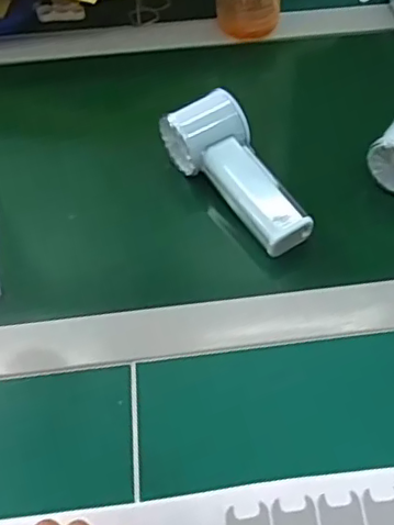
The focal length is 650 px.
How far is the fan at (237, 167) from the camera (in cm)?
52.4
